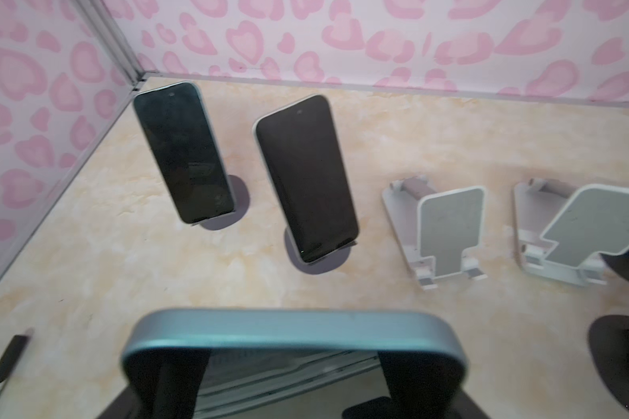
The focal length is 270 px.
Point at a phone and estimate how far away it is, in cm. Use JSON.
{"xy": [169, 109], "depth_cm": 28.1}
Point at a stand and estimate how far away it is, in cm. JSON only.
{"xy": [435, 220], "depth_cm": 25.8}
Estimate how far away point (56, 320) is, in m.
0.336
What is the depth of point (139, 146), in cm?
47.4
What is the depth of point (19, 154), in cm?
45.2
